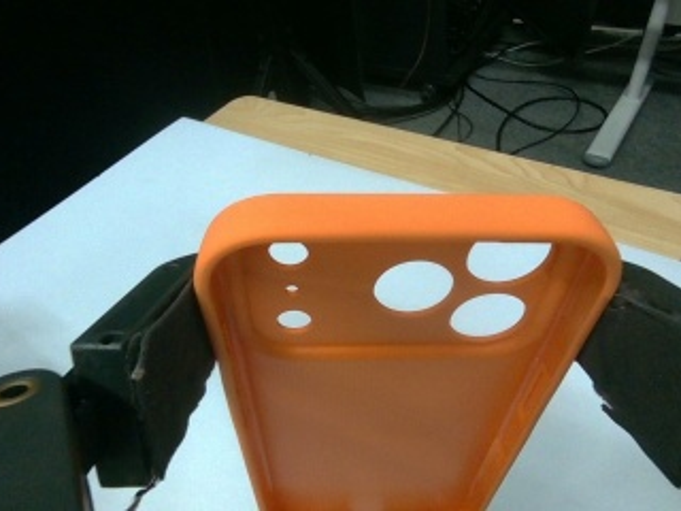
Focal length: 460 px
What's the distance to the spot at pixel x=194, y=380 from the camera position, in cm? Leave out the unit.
8.1
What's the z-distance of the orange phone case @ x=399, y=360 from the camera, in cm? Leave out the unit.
9.6
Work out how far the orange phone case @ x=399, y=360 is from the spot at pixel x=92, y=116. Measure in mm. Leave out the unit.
1191
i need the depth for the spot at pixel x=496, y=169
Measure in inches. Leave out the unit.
17.1
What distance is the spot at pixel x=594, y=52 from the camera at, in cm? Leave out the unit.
172.6
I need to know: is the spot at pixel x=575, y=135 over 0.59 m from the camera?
Yes
